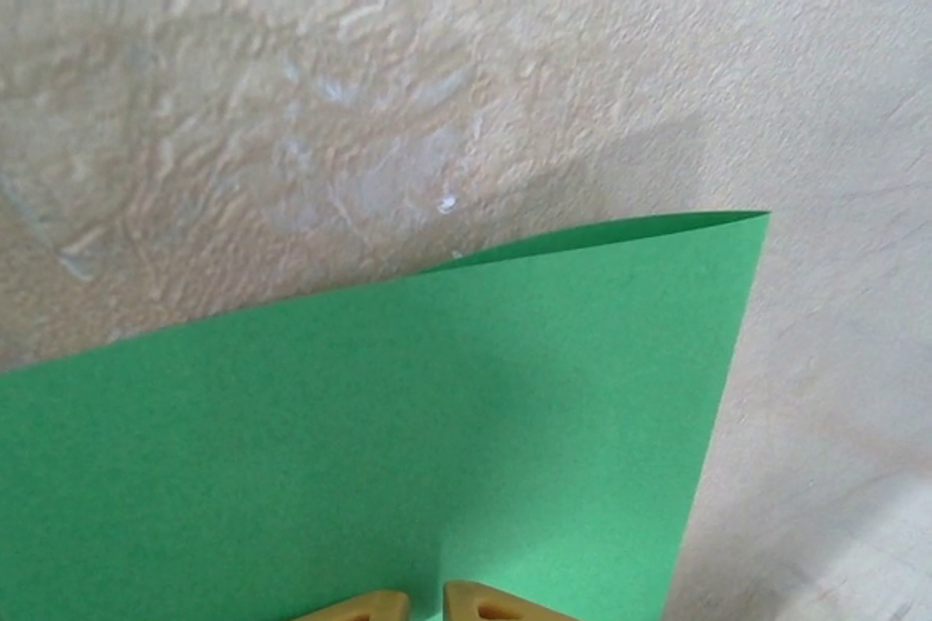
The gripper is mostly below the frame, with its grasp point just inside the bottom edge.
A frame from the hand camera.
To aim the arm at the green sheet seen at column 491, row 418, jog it 1.0 cm right and 3.1 cm up.
